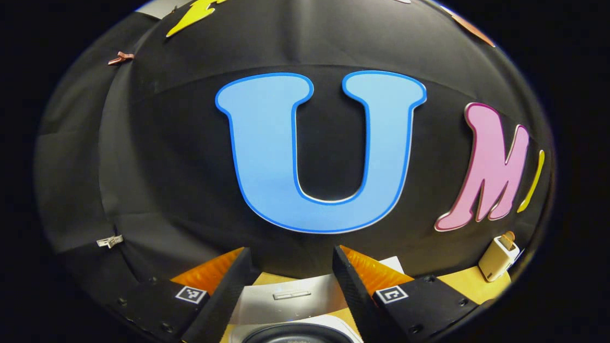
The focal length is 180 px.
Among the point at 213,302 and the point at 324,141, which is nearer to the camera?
the point at 213,302

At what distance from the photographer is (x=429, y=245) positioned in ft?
1.009

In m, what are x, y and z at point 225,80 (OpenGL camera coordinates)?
(-0.131, 0.179, -0.239)

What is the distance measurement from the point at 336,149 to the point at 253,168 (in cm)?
13.9

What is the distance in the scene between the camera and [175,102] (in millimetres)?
264

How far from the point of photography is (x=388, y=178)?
257 millimetres

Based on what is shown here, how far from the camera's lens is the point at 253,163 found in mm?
281

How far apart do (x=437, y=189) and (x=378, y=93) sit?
213 millimetres

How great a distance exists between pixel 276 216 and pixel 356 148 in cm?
19.4

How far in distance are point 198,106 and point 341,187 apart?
0.998 ft

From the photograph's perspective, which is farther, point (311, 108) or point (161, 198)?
point (161, 198)

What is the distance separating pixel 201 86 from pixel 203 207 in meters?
0.296

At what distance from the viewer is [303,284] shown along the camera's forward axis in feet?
0.415

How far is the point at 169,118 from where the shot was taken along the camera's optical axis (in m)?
0.277

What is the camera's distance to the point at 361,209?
10.92 inches

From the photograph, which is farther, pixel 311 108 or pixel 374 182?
pixel 374 182

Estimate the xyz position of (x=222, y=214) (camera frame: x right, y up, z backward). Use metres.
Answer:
(-0.180, -0.106, -0.341)

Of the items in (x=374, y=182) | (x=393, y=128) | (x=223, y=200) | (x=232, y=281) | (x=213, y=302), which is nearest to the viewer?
(x=213, y=302)

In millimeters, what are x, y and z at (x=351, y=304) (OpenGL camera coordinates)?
(32, -95, -78)

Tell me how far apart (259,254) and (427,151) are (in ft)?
1.460

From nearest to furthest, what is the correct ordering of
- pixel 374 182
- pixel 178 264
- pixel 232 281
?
1. pixel 232 281
2. pixel 374 182
3. pixel 178 264

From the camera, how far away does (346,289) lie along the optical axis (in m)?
0.096

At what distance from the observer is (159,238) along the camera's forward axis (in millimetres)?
368
